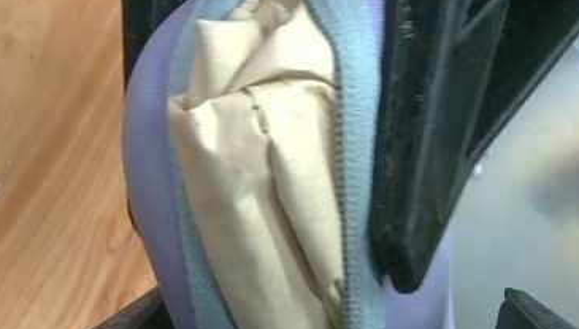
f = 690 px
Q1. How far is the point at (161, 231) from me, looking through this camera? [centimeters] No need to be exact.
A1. 10 centimeters

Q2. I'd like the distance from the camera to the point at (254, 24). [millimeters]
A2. 96 millimeters

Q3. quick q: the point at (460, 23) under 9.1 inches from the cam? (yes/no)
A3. yes

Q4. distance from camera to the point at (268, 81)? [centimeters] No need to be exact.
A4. 9 centimeters

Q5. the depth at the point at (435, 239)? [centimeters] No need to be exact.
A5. 9 centimeters

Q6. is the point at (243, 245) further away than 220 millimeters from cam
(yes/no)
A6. no

